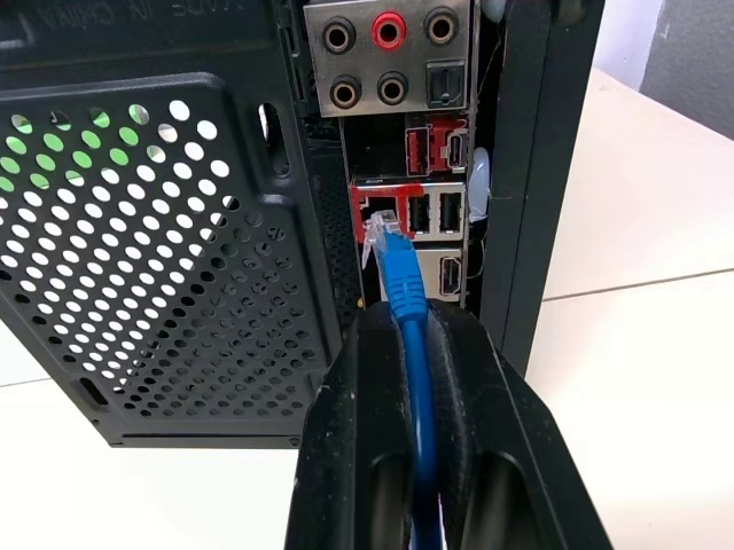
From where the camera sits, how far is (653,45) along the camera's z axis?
2.035 feet

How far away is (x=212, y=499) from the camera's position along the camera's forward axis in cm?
19.2

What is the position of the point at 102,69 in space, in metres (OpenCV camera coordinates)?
(-0.061, -0.049, 0.106)

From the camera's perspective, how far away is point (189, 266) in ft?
0.473

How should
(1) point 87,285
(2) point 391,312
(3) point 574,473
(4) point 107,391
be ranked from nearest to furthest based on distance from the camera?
(3) point 574,473
(2) point 391,312
(1) point 87,285
(4) point 107,391

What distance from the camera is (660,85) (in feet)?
2.018

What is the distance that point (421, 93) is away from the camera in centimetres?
11.1

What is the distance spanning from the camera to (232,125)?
0.114 metres

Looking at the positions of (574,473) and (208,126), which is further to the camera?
(208,126)

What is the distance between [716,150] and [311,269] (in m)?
0.417

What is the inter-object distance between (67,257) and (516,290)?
0.145 metres

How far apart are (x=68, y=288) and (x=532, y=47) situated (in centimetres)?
15.6

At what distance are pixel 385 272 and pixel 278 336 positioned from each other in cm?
7.8

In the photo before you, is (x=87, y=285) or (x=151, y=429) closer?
(x=87, y=285)

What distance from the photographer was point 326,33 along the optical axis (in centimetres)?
9.9

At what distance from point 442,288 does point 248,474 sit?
0.124 meters

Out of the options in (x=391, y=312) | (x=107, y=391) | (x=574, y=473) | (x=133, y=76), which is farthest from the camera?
(x=107, y=391)

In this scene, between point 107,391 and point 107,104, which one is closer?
point 107,104

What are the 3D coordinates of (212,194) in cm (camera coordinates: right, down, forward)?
(-4.1, -2.3, 12.7)

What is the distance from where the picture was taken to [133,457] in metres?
0.210

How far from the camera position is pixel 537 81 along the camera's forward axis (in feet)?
0.350

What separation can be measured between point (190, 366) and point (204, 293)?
0.134ft

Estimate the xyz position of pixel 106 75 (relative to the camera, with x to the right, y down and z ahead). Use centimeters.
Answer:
(-6.1, -4.8, 10.7)
